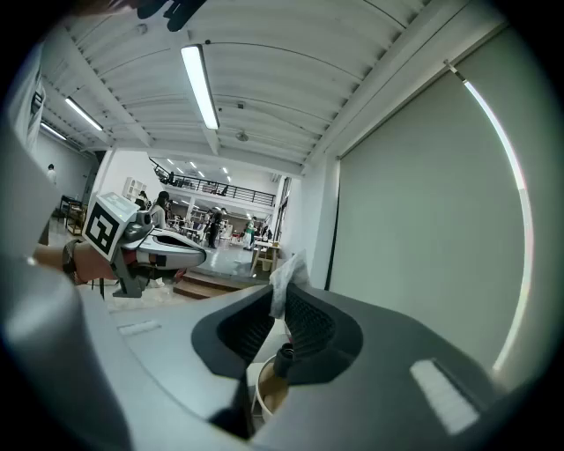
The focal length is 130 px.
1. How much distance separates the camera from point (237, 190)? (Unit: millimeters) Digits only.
4601
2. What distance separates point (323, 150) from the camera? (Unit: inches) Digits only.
77.0
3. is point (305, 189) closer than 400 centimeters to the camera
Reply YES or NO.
YES
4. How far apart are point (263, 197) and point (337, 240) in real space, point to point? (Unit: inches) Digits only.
137.1
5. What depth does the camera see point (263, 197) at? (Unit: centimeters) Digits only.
466.2
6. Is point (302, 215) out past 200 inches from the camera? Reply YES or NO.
NO
